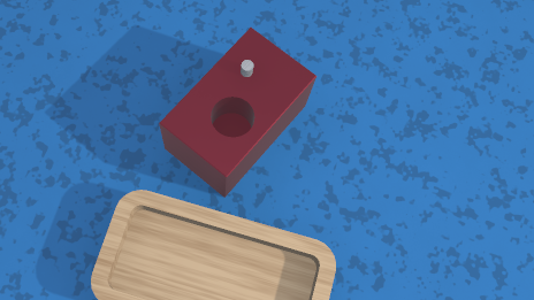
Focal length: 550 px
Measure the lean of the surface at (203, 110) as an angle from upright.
90 degrees
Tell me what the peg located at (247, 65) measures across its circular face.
0.6 cm
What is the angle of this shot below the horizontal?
69 degrees
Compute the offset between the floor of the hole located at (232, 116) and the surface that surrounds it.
2.0 cm
